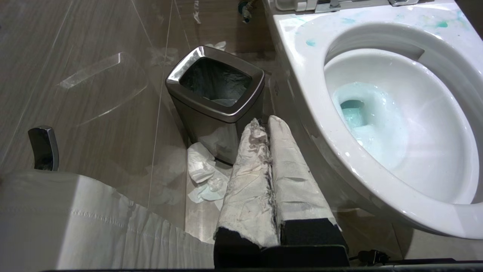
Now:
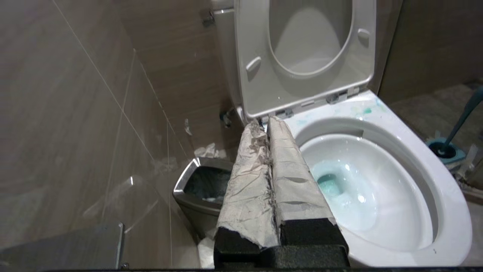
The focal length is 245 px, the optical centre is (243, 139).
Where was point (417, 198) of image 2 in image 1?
[468, 146]
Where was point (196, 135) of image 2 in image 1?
[205, 26]
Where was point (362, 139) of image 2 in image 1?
[416, 63]
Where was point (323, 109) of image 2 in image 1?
[381, 10]
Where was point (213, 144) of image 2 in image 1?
[223, 43]
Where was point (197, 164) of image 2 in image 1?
[201, 54]
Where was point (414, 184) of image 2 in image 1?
[469, 129]
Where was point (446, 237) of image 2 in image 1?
out of view
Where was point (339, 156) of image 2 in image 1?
[378, 80]
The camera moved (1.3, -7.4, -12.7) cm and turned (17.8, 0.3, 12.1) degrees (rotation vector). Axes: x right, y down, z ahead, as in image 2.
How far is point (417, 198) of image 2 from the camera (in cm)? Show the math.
Match in image 1: (468, 146)
Lens distortion: small
Without the rotation = (468, 146) rotated by (-17.8, -0.3, -12.1) degrees = (476, 175)
Shift in x = 476 - 417 = 59 px
Pixels from centre = 476 - 243 = 233 px
Depth = (focal length * move right - pixels from centre * move ahead) / shift = (245 * 1.3 - 233 * (-12.7)) / 59 = (318.5 - (-2959.1)) / 59 = 3277.6 / 59 = 55.6 cm
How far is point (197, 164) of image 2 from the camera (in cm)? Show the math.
Match in image 1: (201, 54)
Lens distortion: small
Without the rotation = (201, 54) rotated by (-17.8, -0.3, -12.1) degrees = (194, 143)
Shift in y = 143 - 164 = -21 px
Pixels from centre = 143 - 139 = 4 px
Depth = (focal length * move down - pixels from centre * move ahead) / shift = (245 * (-7.4) - 4 * (-12.7)) / (-21) = (-1813 - (-50.8)) / (-21) = -1762.2 / (-21) = 83.9 cm
